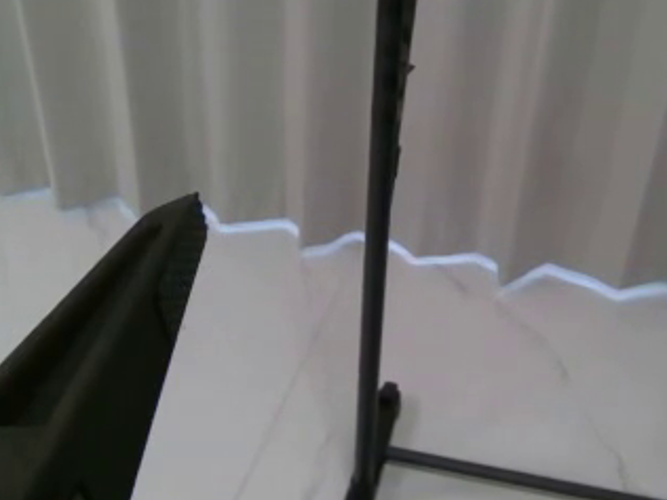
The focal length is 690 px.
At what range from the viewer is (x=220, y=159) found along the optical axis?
146.5 centimetres

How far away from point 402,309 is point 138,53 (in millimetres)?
710

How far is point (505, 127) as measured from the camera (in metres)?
1.258

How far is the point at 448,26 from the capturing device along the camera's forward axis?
3.899 ft

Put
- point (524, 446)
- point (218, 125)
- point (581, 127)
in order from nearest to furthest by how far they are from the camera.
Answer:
point (524, 446) → point (581, 127) → point (218, 125)

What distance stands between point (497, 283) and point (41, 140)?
1018 millimetres

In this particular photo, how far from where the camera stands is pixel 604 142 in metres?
1.237

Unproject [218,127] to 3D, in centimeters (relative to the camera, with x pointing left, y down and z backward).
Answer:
(22.8, -24.9, -142.6)

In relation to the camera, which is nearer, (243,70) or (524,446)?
(524,446)

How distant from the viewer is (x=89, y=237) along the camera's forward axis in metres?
1.465

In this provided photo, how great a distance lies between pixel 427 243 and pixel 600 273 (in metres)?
0.364

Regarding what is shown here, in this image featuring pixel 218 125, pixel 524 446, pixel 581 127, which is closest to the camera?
pixel 524 446

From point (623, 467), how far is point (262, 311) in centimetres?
67.1

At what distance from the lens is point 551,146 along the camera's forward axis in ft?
4.101

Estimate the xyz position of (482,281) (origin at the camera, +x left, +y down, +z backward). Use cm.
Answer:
(-31.1, 6.6, -139.3)

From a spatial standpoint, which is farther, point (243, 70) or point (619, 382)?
point (243, 70)

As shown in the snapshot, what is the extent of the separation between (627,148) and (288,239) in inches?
28.01

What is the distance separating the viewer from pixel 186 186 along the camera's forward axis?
58.94 inches

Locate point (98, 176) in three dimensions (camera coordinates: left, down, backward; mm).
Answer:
(502, -160, -1545)

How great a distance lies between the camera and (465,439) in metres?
1.043

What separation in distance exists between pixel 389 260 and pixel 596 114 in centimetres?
50.9

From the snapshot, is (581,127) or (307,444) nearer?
(307,444)

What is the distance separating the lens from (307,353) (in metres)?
1.199
